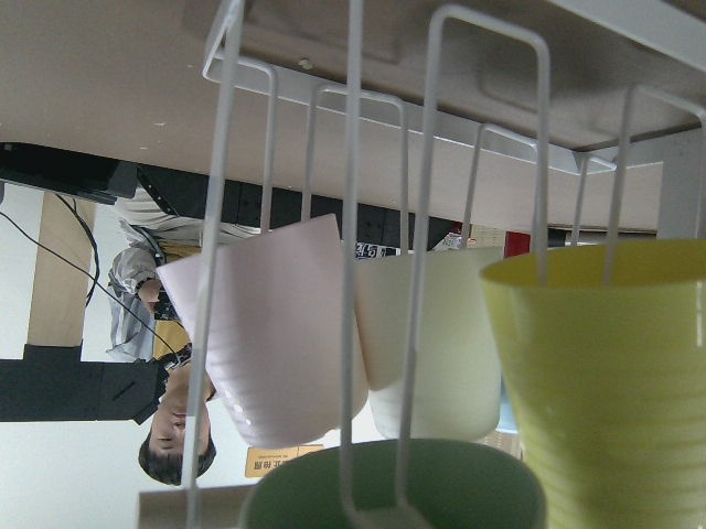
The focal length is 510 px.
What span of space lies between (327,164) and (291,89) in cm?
19.5

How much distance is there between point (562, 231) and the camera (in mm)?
641

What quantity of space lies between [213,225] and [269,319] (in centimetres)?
4.4

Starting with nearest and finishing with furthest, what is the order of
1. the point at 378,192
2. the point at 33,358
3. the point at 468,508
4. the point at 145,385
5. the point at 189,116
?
the point at 468,508, the point at 189,116, the point at 378,192, the point at 33,358, the point at 145,385

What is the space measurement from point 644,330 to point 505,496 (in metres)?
0.064

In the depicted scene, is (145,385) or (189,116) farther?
(145,385)

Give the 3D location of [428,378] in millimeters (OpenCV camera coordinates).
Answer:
(31, 46, 213)

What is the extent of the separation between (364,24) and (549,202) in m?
0.358

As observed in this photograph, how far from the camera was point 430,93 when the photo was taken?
0.154 m

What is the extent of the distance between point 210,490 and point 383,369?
3.28 inches

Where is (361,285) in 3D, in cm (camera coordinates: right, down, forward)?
(0.3, 0.8, 21.4)

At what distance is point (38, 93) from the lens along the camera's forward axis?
315 mm

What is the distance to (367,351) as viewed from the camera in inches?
8.60

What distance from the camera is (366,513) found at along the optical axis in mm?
158

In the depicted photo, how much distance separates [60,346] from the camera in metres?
1.028

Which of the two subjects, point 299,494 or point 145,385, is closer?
point 299,494

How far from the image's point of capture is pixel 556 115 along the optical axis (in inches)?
10.06

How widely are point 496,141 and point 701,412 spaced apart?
0.191 meters

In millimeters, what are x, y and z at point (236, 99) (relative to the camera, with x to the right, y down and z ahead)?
(-65, -94, 287)

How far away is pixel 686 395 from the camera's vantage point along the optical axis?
123 mm

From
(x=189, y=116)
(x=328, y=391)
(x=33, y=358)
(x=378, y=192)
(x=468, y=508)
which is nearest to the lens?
(x=468, y=508)

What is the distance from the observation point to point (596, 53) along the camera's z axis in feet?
0.605

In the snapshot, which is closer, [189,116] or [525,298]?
[525,298]
